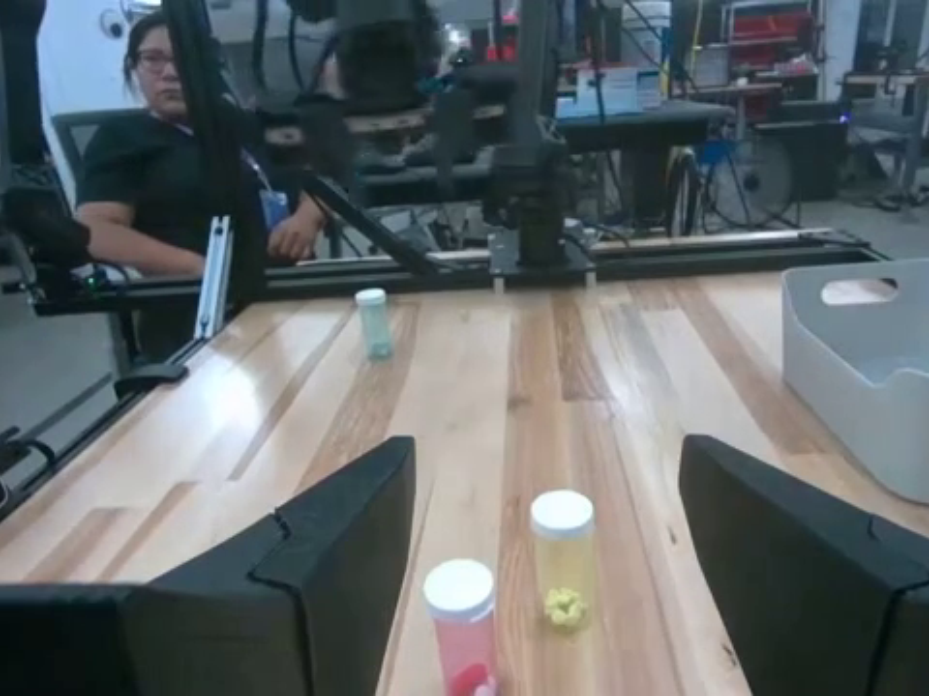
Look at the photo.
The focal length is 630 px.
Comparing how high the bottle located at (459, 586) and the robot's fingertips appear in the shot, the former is lower.
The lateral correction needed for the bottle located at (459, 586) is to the left.
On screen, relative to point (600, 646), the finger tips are higher.
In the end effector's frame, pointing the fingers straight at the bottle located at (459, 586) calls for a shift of 22mm to the left and 110mm down.
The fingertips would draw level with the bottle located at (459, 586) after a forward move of 93mm.
